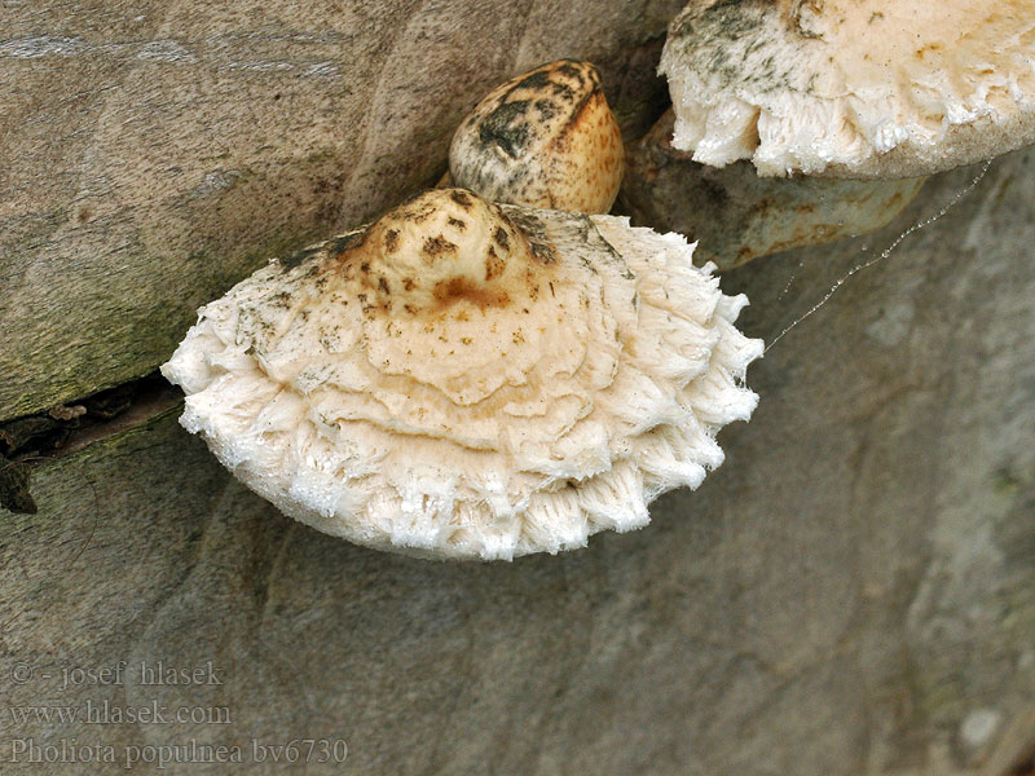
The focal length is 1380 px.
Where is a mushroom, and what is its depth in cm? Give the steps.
Position in the image: (467, 375)
Opposite edges: (172, 380), (757, 355)
Apparent size = √((757 − 172)² + (380 − 355)²) = 586 px
Real size ≈ 10.0 cm
Distance from the camera = focal length × real size ÷ apparent size = 1380 × 10.0 ÷ 586 = 23.5 cm
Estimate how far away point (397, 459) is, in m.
0.23
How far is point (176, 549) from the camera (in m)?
0.28
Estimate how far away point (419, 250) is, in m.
0.23
